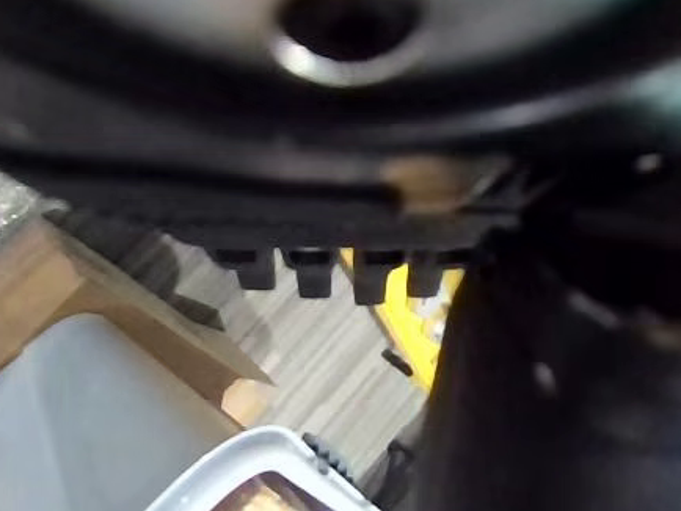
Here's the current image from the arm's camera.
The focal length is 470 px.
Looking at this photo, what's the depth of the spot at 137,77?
46mm
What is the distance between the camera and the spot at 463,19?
45mm
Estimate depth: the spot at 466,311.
62mm
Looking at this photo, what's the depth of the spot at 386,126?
48mm
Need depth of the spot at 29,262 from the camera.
573mm
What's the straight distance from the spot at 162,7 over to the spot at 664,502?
68mm
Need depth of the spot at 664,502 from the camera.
46mm
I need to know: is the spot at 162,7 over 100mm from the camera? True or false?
false
